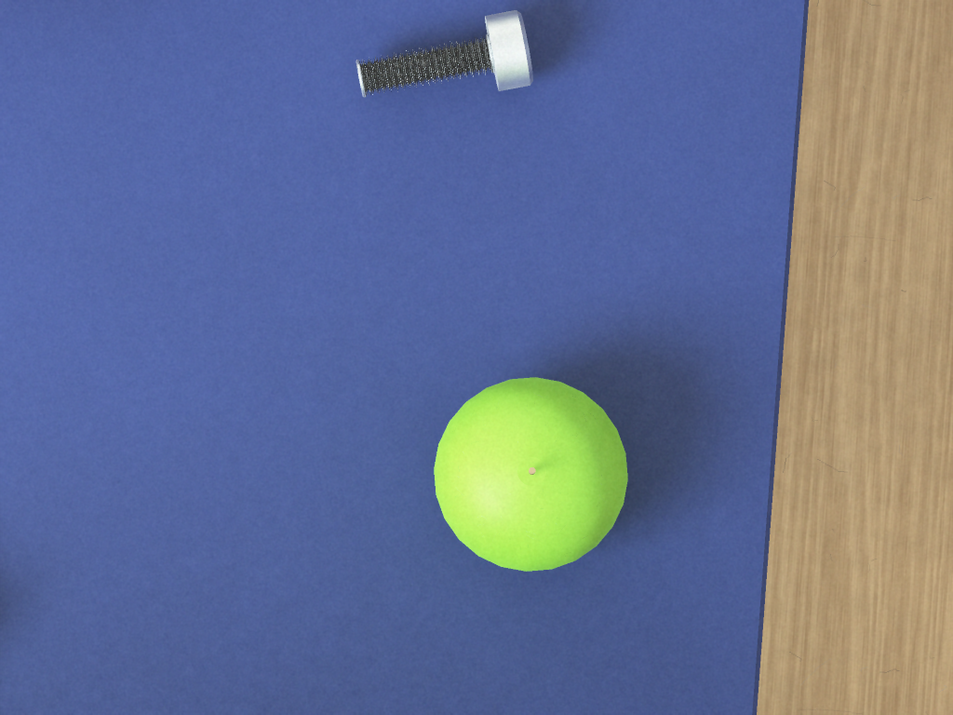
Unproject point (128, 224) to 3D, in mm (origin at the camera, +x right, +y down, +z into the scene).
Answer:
(-140, -54, 1020)

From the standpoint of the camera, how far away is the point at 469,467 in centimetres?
94.9

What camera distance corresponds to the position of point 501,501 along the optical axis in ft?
3.096

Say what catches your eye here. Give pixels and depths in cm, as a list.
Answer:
- bolt (490, 53): 100.1 cm

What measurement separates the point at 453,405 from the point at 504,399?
2.39 inches

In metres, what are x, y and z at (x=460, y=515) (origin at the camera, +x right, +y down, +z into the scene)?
(-0.006, 0.060, 0.956)

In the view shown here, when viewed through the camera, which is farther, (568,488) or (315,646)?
(315,646)

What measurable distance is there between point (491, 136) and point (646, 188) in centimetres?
6.6

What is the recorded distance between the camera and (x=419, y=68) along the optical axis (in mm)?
1003

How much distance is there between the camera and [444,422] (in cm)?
101.3

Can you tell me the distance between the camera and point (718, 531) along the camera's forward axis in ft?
3.309

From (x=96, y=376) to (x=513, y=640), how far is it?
198 millimetres

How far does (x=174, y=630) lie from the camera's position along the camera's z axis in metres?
1.008

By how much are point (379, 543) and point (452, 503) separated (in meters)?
0.063

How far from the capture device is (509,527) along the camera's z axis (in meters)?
0.946

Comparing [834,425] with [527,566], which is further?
[834,425]

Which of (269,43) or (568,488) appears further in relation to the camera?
(269,43)

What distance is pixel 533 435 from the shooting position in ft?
3.100
